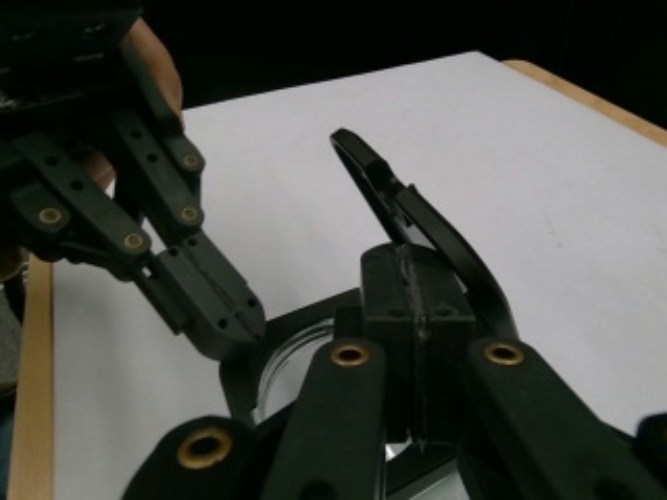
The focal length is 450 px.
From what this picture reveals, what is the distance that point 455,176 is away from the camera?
0.37 metres

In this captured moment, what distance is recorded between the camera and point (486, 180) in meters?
0.36

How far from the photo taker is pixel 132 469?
214 mm

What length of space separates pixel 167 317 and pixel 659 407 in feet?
0.77

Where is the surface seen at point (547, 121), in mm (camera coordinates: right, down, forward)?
(208, -125, 428)

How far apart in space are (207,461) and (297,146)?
0.38m

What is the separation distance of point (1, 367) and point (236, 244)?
1.05m

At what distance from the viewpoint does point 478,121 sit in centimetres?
43.4

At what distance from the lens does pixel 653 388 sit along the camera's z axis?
22.3 cm

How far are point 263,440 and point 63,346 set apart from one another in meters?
0.25

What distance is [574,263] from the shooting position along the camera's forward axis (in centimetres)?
29.0

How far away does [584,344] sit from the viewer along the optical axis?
245mm

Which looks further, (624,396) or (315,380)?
(624,396)

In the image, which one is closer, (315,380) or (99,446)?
(315,380)

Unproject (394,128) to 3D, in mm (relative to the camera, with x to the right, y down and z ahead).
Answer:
(60, -117, 432)

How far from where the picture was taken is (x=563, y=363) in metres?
0.24

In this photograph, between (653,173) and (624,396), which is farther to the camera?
(653,173)
